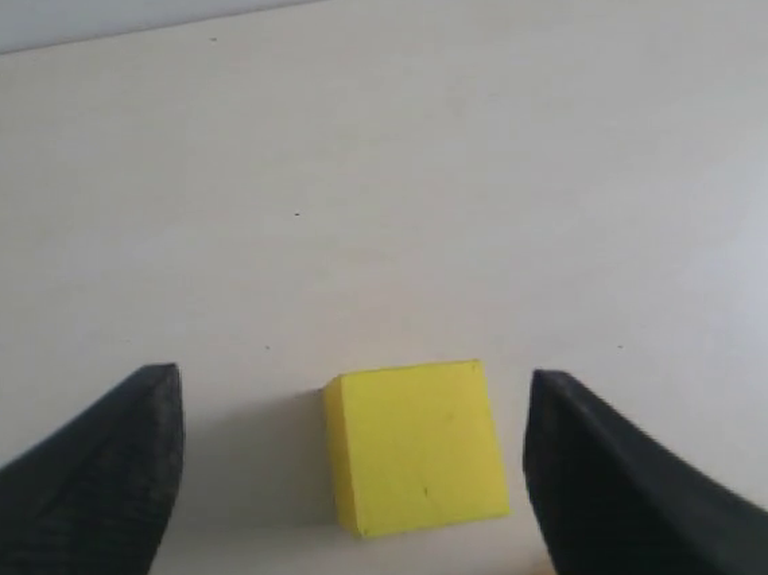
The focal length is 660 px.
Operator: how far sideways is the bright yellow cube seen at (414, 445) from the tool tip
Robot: right: 0.021 m
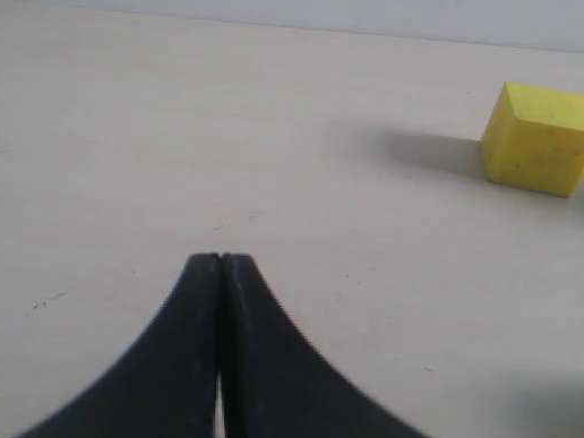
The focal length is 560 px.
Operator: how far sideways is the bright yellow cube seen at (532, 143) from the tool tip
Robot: right: 0.230 m
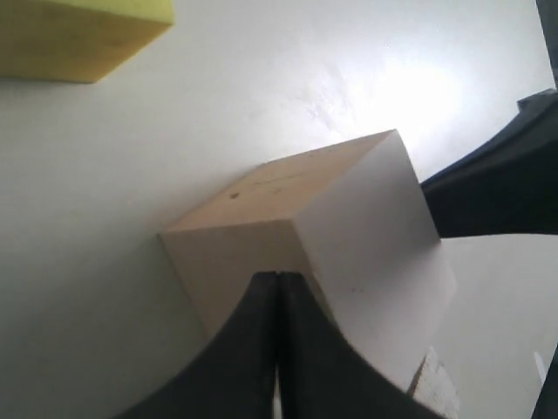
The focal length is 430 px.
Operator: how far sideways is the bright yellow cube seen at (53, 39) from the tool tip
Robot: left: 0.066 m
